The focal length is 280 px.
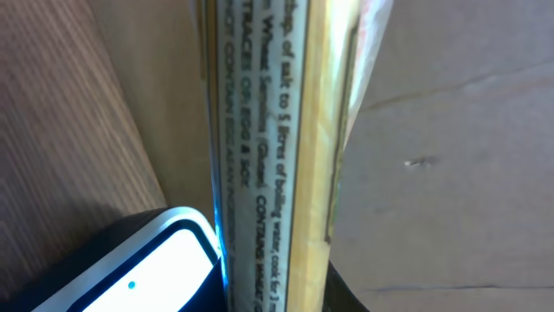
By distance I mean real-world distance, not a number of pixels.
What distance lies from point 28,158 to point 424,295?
302 millimetres

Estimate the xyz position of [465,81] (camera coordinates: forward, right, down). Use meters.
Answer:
(0.174, 0.120, -0.046)

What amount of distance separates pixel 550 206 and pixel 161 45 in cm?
31.1

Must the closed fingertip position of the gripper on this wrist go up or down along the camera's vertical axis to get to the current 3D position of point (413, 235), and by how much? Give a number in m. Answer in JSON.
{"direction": "down", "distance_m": 0.025}

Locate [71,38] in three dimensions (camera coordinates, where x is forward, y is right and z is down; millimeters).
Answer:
(229, -167, -96)

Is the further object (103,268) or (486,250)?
(486,250)

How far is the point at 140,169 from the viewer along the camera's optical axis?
259 mm

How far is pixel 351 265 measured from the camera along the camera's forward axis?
0.765ft

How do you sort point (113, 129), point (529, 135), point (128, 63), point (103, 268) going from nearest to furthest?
1. point (103, 268)
2. point (529, 135)
3. point (113, 129)
4. point (128, 63)

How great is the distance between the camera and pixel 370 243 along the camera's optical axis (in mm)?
223

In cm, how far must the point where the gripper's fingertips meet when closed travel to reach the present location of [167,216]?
9.6

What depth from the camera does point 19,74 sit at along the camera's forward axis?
191mm

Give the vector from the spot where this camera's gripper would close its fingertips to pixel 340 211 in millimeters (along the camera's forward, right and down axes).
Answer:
(130, 53, 10)

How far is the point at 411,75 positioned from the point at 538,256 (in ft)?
0.473

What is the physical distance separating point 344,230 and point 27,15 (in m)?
0.290

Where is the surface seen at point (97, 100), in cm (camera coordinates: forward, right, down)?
(23.7, -15.1, -4.6)

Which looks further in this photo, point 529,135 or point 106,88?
point 106,88

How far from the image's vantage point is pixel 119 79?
0.856 ft

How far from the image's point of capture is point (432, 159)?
0.629 feet

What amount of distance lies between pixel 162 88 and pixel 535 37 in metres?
0.271

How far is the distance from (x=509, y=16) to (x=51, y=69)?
0.308m

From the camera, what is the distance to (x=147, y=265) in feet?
0.513

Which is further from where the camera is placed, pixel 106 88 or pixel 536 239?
pixel 106 88

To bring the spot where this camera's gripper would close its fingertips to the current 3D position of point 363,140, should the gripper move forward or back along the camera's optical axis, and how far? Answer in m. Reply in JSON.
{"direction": "forward", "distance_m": 0.111}

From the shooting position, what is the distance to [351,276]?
0.772 feet

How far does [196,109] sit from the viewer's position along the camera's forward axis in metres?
0.251

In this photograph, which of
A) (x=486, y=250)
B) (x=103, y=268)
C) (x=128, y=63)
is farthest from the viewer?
(x=128, y=63)
